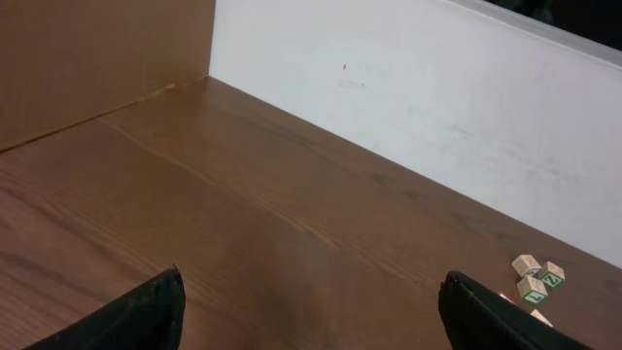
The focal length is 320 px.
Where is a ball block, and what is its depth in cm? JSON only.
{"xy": [532, 290], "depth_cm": 53.1}
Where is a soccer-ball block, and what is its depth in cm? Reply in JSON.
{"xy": [551, 276], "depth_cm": 56.9}
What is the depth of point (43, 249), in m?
0.383
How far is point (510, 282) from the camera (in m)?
0.562
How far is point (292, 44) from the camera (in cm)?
73.5
